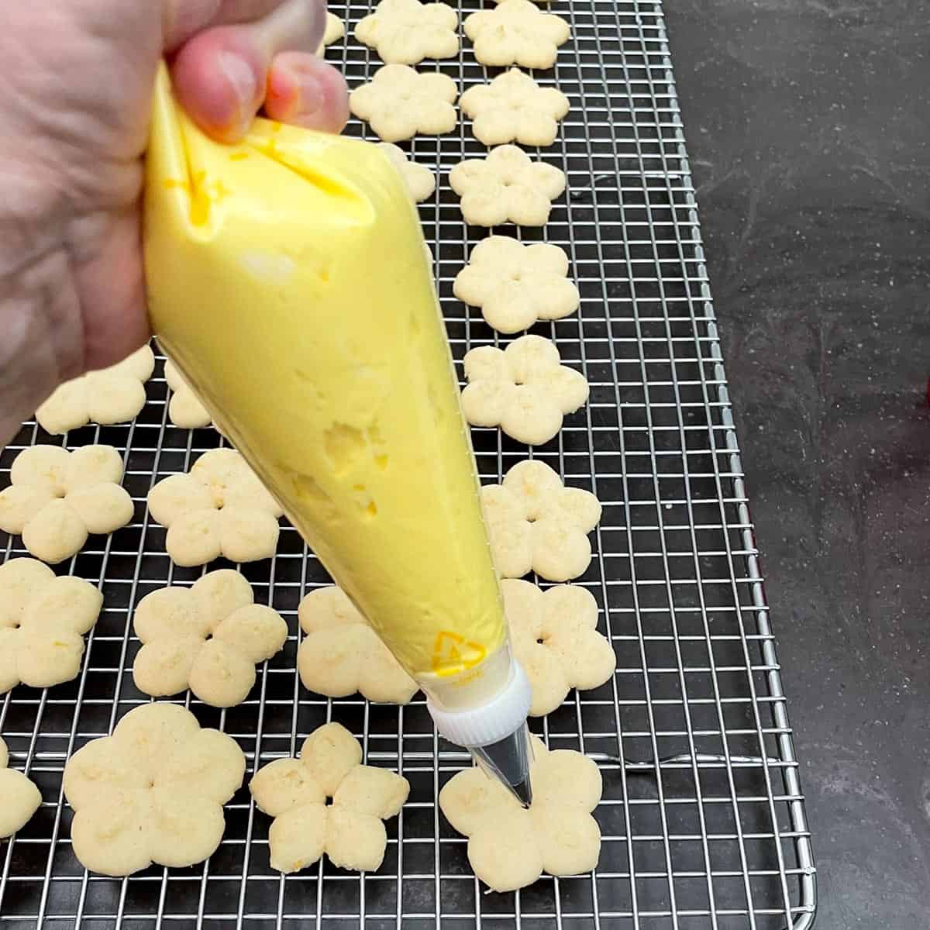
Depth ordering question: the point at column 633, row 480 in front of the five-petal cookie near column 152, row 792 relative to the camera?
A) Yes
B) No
B

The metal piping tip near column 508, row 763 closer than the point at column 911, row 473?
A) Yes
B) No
A

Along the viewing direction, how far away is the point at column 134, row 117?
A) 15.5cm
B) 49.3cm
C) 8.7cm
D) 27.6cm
D

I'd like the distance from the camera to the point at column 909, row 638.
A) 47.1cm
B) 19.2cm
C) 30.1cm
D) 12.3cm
A

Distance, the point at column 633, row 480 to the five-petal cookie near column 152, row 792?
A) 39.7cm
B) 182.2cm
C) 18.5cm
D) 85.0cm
C

